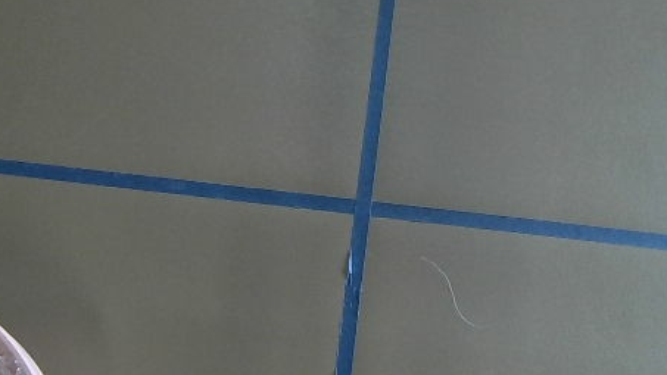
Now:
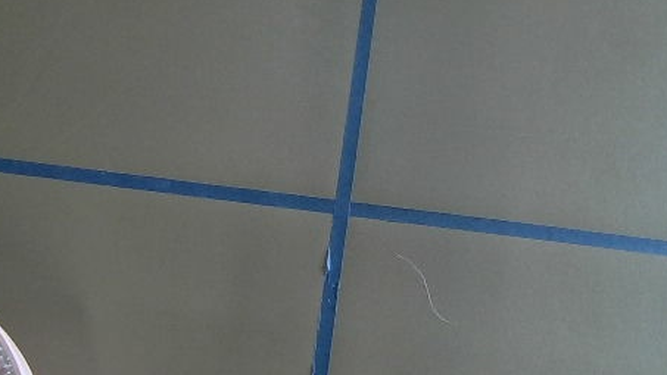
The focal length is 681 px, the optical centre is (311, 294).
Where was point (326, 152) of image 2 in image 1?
[345, 149]
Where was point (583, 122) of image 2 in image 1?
[613, 115]
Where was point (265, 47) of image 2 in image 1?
[281, 40]
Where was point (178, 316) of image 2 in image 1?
[197, 323]
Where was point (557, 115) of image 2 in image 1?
[585, 107]
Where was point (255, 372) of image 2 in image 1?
out of view
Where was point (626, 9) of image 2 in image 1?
out of view
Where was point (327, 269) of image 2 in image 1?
[349, 272]
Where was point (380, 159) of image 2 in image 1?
[402, 156]
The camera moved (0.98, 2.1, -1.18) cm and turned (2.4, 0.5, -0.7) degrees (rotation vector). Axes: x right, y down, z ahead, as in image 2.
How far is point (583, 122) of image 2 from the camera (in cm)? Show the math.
Match in image 1: (613, 115)
Lens distortion: small
With the camera's turn undone = (613, 115) rotated by (-2.4, -0.5, 0.7) degrees = (605, 149)
Parallax in y = 149 - 122 = 27 px
Pixels from centre = 149 - 294 = -145 px
Depth = (focal length * move down - pixels from centre * move ahead) / parallax = (681 * 2.1 - (-145) * (-1.18)) / 27 = (1430.1 - 171.1) / 27 = 1259 / 27 = 46.6 cm
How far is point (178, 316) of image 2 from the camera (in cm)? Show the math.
Match in image 1: (197, 323)
Lens distortion: small
With the camera's turn undone = (197, 323) rotated by (-2.4, -0.5, 0.7) degrees = (190, 350)
Parallax in y = 350 - 316 = 34 px
Pixels from centre = 350 - 294 = 56 px
Depth = (focal length * move down - pixels from centre * move ahead) / parallax = (681 * 2.1 - 56 * (-1.18)) / 34 = (1430.1 - (-66.08)) / 34 = 1496.18 / 34 = 44.0 cm
